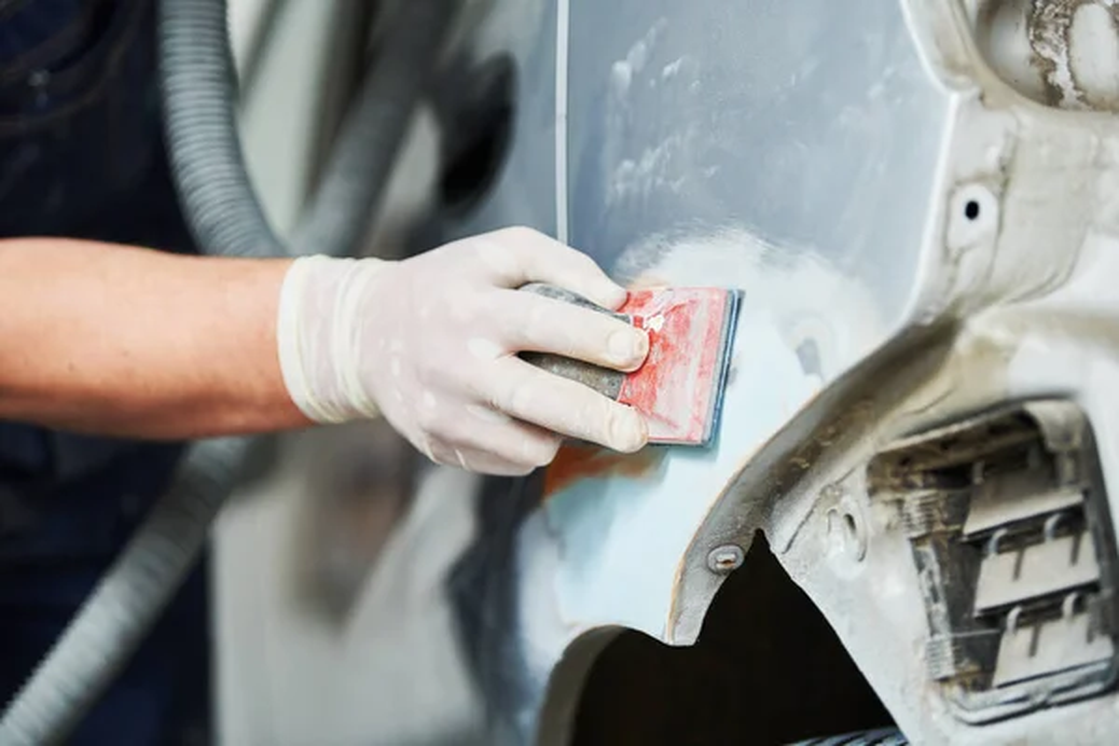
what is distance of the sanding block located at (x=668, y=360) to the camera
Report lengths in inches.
approx. 37.2 in

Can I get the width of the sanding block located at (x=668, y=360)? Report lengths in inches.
approx. 3.1 in

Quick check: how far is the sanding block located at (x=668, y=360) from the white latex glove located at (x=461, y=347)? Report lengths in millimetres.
approx. 130 mm

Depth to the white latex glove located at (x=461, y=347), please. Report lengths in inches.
approx. 40.1 in

